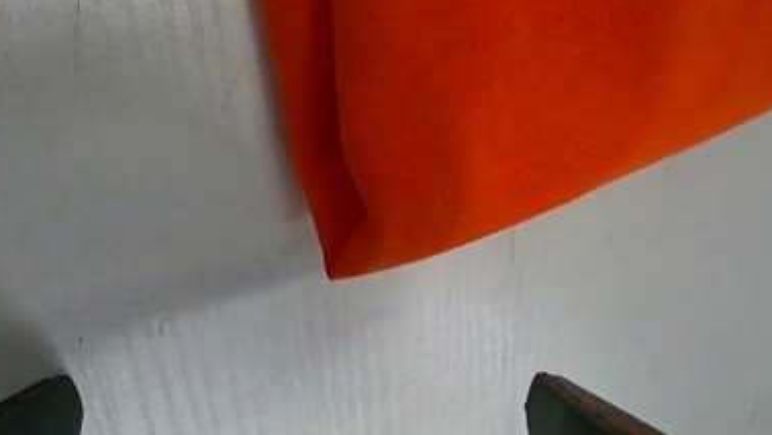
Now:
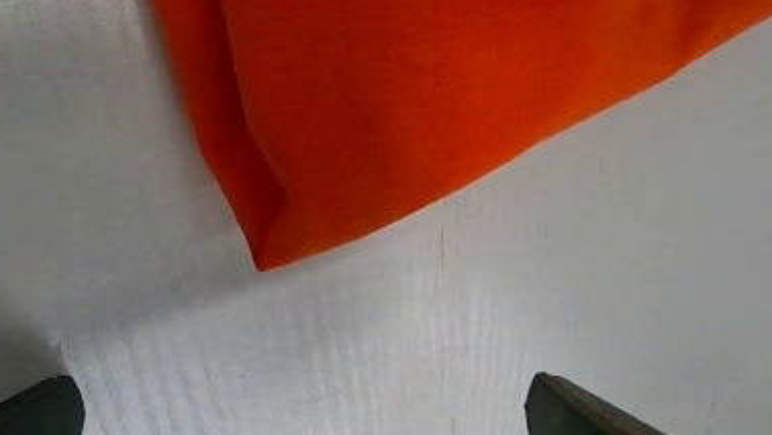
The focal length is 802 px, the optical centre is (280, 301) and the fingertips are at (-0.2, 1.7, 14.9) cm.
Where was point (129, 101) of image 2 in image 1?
[241, 98]
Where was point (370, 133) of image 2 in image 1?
[451, 156]
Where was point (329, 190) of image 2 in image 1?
[407, 210]
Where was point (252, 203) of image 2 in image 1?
[332, 216]
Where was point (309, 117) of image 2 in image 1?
[398, 134]
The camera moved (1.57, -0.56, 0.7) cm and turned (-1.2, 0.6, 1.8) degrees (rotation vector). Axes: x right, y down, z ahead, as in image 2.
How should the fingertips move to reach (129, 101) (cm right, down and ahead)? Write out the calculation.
Match in image 1: (241, 98)
Lens distortion: small
Without the rotation = (241, 98) rotated by (1.2, -0.6, -1.8) degrees = (226, 81)
Disparity in x = 226 - 129 = 97 px
Pixels from centre = 226 - 280 = -54 px
Depth = (focal length · move right - pixels from centre · move ahead) / disparity = (802 · 1.57 - (-54) · 0.7) / 97 = (1259.14 - (-37.8)) / 97 = 1296.94 / 97 = 13.4 cm
Right of the camera = (x - centre x) · depth / focal length = (129 - 280) · 13.4 / 802 = -2.5 cm
Down from the camera = (y - centre y) · depth / focal length = (101 - 301) · 13.4 / 802 = -3.3 cm
Offset = (right, down, depth) - fingertips = (-2.5, -3.3, 13.4) - (-0.2, 1.7, 14.9) = (-2.3, -5.0, -1.5) cm
Between the fingers? no
